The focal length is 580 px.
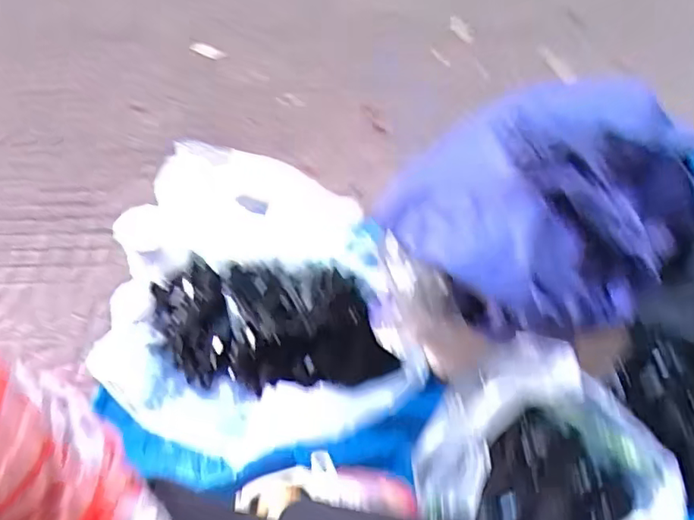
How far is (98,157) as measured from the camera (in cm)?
131.6

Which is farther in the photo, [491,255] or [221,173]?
[221,173]

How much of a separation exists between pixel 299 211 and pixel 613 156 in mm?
573

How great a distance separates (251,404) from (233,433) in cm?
5.1

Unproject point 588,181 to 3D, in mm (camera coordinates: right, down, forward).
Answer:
(256, -83, 612)

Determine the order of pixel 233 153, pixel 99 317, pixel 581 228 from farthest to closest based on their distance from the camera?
pixel 233 153, pixel 99 317, pixel 581 228

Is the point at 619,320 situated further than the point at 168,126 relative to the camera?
No

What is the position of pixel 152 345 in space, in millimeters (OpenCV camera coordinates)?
(-313, 138, 927)

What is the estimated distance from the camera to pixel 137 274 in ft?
3.41

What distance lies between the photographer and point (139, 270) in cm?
104.2

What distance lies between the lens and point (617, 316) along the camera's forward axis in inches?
25.39

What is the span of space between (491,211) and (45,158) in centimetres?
109.2

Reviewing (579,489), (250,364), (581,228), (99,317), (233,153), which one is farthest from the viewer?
(233,153)

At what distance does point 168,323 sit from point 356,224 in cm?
36.0

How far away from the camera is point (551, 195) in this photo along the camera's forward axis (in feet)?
1.98

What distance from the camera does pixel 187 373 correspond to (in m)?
0.90

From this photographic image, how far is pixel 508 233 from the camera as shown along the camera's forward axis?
63.4 cm

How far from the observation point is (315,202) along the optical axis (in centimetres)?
105.4

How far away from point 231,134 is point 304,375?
88.9cm

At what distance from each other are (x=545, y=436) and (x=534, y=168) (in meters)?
0.32

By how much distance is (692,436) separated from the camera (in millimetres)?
830

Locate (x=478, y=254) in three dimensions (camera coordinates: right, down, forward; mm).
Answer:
(150, -7, 659)
